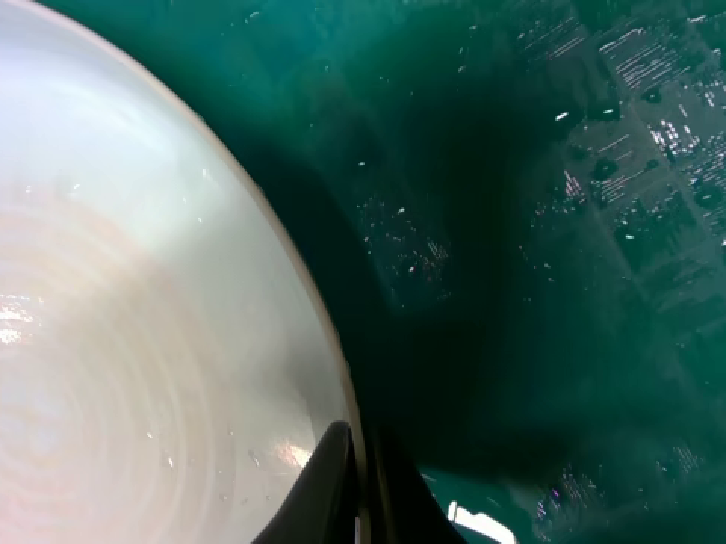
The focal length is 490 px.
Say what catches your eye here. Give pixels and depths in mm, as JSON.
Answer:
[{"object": "pale blue plate", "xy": [79, 348], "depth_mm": 115}]

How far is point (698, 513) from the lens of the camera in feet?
0.292

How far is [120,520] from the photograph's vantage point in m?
0.118

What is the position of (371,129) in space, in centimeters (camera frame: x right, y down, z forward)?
(0.2, -2.7, 9.1)

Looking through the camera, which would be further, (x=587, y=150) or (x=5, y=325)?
(x=5, y=325)

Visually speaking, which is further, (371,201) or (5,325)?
(5,325)

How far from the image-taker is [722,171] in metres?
0.079

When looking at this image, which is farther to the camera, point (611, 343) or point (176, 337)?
point (176, 337)

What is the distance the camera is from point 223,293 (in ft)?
0.340

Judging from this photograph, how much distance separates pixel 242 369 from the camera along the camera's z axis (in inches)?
4.12

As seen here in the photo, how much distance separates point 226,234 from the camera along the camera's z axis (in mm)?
101

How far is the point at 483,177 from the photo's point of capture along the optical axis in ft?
0.289

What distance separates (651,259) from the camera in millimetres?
83

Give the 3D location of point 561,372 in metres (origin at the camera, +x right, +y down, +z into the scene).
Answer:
(0.037, 0.019, 0.091)

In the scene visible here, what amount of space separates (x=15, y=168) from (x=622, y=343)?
133 mm

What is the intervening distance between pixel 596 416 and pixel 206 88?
0.322ft

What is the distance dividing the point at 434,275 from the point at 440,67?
0.123 feet
